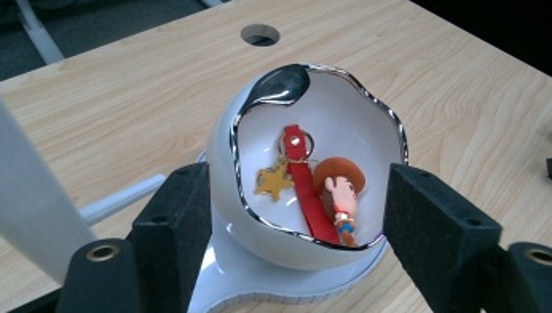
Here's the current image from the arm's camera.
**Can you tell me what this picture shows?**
A robot gripper's dark jaws are on either side of a white bowl with a shiny silver rim, which holds a keychain with a small figure in a brown hat, on a light wood-grain table.

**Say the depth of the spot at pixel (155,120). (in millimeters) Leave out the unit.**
333

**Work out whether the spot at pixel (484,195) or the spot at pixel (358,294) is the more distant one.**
spot at pixel (484,195)

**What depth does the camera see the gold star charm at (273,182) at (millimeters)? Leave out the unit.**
271

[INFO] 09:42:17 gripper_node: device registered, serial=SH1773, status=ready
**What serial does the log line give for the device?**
The log line gives the serial as SH1773.

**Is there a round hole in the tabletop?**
Yes, there is.

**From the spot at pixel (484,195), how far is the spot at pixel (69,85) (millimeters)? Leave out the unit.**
418

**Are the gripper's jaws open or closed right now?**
The gripper's jaws are open.

